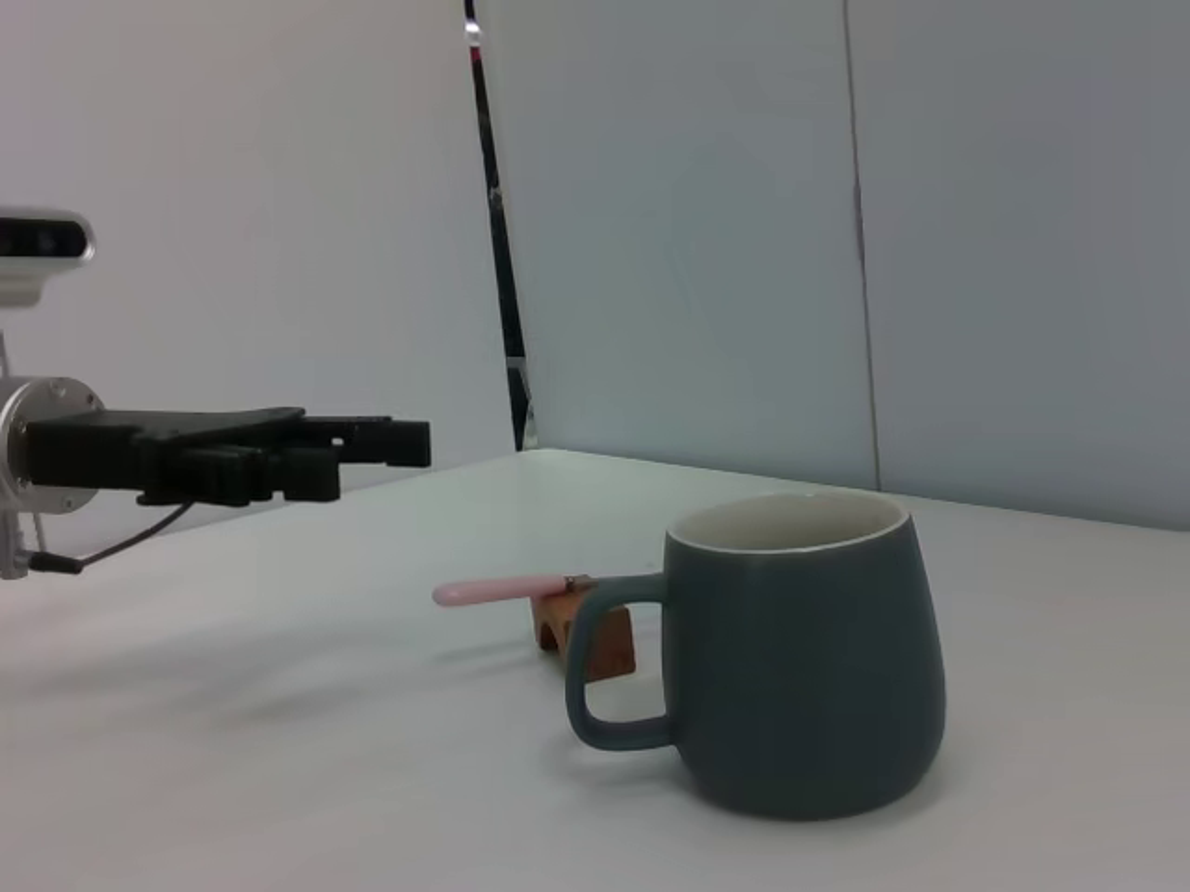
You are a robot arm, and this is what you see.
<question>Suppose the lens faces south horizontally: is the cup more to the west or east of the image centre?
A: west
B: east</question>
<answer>A</answer>
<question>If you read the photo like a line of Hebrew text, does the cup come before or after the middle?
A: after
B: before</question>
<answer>B</answer>
